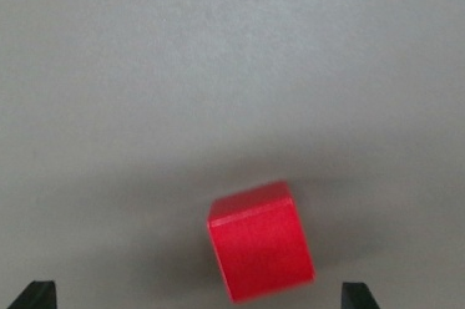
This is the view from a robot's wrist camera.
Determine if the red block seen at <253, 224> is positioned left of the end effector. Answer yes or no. No
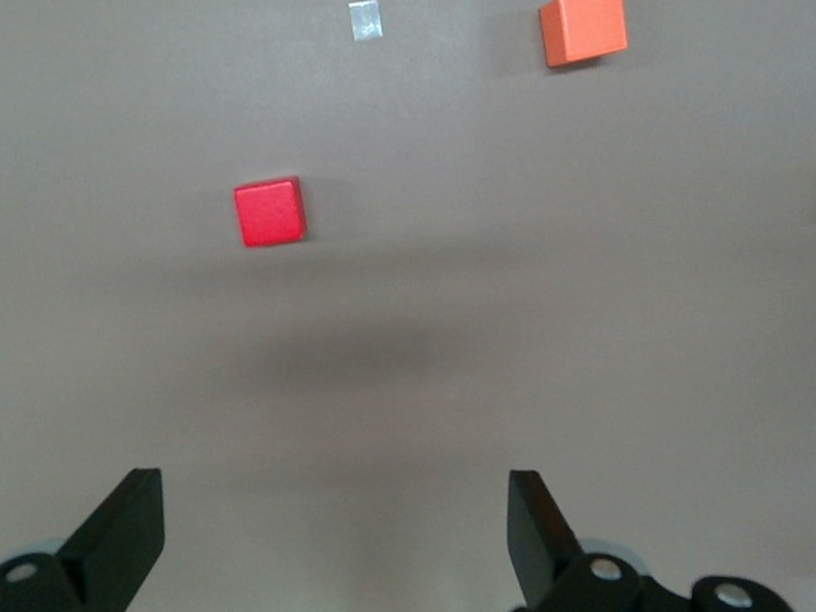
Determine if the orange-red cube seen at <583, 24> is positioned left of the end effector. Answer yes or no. No
